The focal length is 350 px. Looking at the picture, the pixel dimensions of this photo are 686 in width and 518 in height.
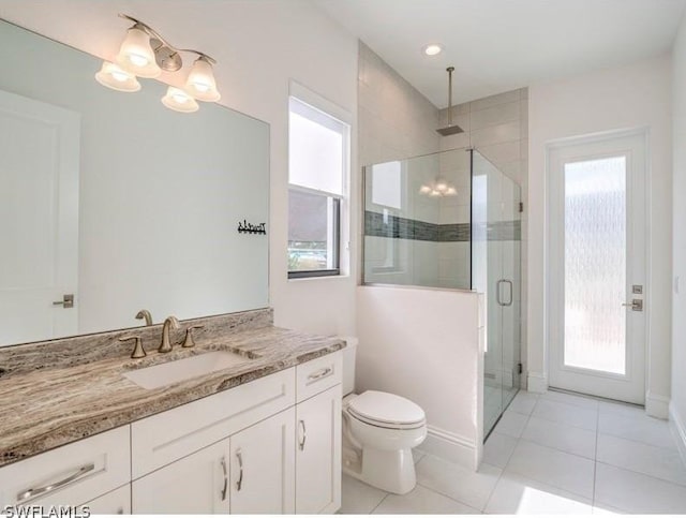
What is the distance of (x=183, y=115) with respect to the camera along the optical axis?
5.25 ft

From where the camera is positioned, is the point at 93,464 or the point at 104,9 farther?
the point at 104,9

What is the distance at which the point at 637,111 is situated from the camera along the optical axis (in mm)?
2811

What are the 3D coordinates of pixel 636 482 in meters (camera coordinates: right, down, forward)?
(1.63, 1.24, 1.92)

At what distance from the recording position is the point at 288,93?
6.77 feet

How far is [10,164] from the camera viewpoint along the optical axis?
114 cm

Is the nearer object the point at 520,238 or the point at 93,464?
the point at 93,464

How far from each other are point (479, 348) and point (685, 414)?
1.46 metres

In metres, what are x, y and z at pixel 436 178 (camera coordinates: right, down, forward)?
(0.72, -0.62, 2.67)

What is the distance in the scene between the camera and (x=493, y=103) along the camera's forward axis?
345 cm

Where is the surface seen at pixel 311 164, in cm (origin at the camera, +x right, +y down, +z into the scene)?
(-21, -63, 230)

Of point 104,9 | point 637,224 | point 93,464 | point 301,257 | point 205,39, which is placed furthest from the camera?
point 637,224

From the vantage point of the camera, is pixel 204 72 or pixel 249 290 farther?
pixel 249 290

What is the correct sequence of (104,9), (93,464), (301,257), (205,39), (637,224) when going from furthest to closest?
(637,224), (301,257), (205,39), (104,9), (93,464)

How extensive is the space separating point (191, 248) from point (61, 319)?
0.56 metres

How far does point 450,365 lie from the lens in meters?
2.16

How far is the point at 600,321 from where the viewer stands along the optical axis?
3082mm

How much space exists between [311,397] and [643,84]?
351 cm

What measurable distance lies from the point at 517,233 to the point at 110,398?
3.30m

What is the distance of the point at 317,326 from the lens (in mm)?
2250

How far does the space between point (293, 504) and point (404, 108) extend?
3049 millimetres

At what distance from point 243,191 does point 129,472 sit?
132cm

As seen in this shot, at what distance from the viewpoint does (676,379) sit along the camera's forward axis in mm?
2426
